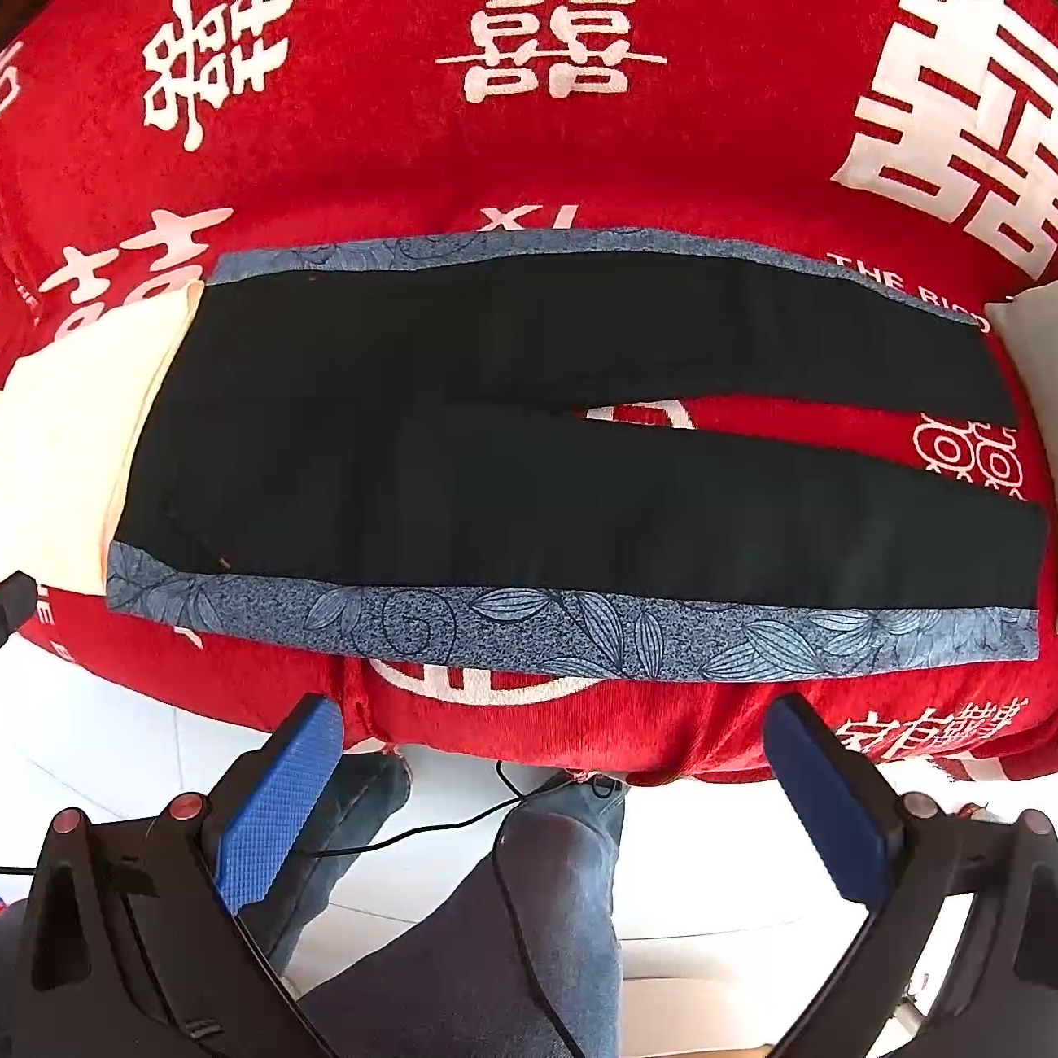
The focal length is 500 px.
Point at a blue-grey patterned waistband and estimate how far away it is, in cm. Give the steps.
Location: (506, 630)
Endpoints: (568, 676), (574, 590)
Size in the image = √((574 − 568)² + (676 − 590)²) = 86 px
Actual size ≈ 5.8 cm
Distance = focal length × actual size / size in the image = 500 × 5.8 / 86 = 33.7 cm
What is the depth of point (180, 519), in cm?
33.9
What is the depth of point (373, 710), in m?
0.39
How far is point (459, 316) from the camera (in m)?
0.38
